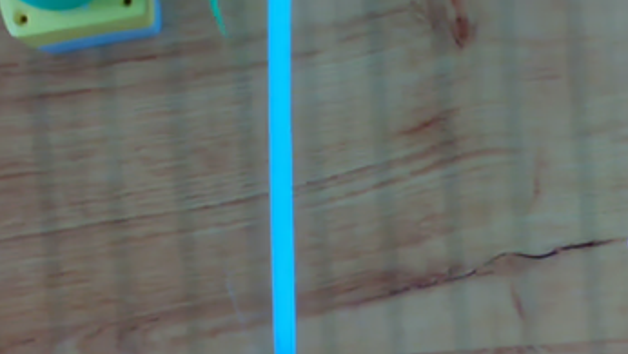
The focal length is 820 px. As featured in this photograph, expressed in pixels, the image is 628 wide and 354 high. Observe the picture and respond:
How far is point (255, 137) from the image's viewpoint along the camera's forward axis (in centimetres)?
48.5

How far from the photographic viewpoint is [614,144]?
1.628ft

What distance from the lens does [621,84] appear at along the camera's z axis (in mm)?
495

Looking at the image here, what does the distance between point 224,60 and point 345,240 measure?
12.9 centimetres

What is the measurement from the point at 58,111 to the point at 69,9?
0.10m

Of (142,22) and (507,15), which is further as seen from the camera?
(507,15)

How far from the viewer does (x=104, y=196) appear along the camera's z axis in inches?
18.95

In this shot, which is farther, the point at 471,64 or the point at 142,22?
the point at 471,64

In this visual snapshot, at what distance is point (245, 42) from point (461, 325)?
213 mm

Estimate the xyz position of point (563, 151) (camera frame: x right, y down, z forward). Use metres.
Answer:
(0.149, -0.015, 0.495)

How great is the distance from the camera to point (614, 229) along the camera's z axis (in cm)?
49.8

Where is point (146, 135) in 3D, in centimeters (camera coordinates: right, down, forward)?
(-9.9, -2.5, 48.2)

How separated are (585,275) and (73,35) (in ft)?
1.07

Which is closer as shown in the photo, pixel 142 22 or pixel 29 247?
pixel 142 22

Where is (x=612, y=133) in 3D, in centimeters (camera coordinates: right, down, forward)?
(17.8, -2.6, 49.6)

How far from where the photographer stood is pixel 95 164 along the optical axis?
481 millimetres

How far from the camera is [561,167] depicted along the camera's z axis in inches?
19.50

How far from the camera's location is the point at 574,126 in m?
0.49

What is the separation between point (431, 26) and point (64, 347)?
289 mm

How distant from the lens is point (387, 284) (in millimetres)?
493

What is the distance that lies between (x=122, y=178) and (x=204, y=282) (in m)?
0.08
